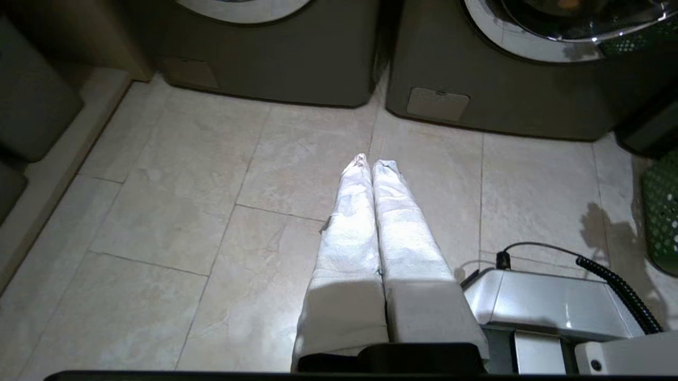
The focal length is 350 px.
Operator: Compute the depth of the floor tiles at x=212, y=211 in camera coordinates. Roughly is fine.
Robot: 0.94 m
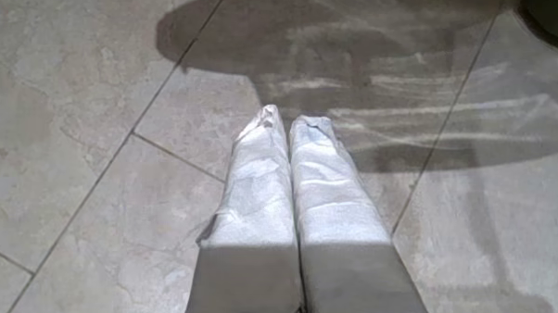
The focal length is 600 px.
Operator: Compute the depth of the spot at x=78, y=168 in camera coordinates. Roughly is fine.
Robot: 0.71 m
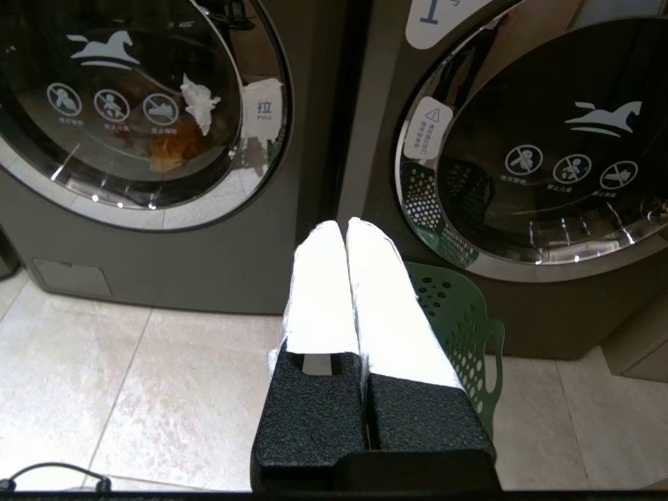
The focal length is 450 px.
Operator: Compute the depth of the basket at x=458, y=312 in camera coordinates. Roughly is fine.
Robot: 0.88 m
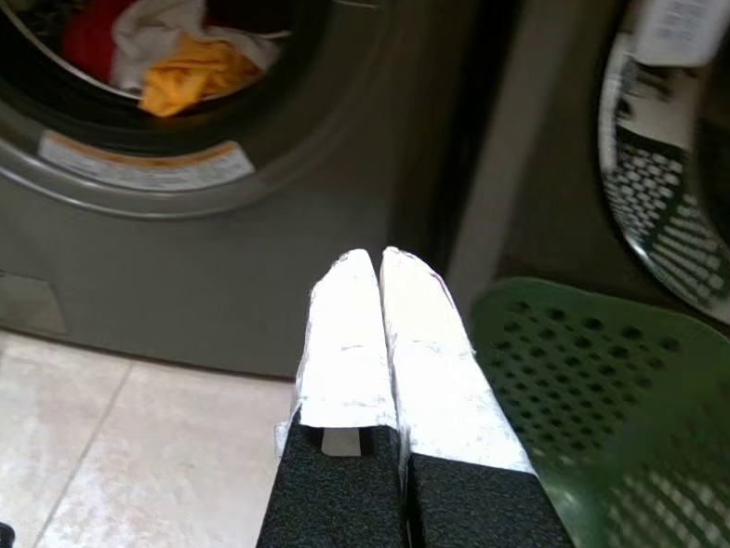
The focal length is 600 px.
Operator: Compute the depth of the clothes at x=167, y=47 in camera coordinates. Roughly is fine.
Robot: 0.73 m
